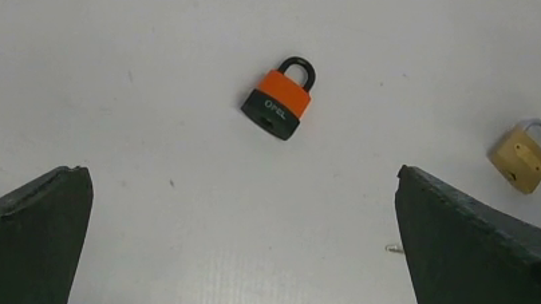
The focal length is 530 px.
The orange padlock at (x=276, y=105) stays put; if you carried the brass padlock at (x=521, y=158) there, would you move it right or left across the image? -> Left
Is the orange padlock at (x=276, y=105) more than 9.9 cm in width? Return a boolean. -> False
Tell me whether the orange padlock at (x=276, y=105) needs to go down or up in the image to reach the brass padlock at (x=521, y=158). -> Down
